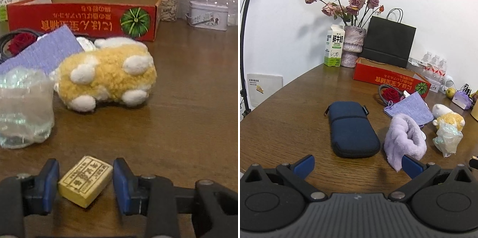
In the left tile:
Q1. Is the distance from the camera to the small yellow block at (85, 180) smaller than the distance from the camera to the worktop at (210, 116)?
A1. Yes.

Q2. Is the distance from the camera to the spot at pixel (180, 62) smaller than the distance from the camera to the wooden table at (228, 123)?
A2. No.

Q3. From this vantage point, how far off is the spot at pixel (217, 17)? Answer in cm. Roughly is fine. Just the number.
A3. 63

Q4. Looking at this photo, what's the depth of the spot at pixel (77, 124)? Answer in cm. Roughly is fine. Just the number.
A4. 24

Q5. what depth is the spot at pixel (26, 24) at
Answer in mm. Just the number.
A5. 525

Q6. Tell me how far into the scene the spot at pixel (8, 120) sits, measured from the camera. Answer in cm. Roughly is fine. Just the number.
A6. 19

